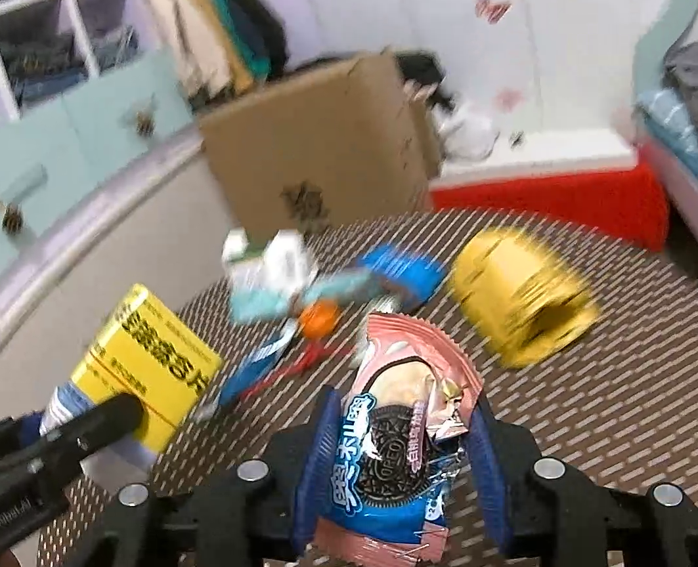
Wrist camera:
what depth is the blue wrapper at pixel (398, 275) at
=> The camera is 0.308 metres from the blue wrapper at pixel (398, 275).
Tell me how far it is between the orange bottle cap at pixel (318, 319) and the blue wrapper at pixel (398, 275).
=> Around 0.071 metres.
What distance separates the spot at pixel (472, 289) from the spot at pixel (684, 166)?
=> It comes to 1.092 metres.
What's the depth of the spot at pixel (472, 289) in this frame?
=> Close to 0.261 metres.
